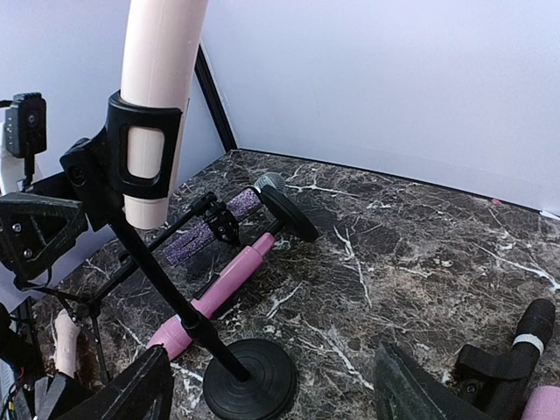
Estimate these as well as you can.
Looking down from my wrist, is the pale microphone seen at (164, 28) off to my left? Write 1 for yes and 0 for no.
1

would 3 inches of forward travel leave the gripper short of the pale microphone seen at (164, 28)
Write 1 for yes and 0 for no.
0

